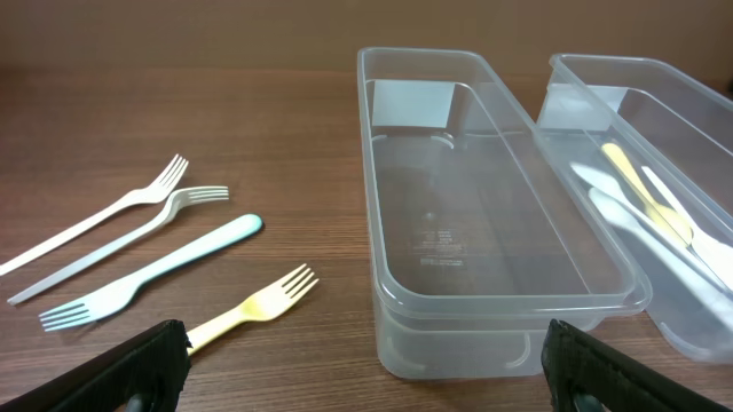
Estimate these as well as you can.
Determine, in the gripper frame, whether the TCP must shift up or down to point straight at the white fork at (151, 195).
down
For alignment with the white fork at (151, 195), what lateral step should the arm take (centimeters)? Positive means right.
-19.8
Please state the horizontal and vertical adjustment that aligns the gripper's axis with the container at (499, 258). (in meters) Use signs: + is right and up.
(0.111, -0.103)
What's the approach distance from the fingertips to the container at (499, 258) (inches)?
7.5
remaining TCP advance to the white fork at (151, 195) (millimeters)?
237
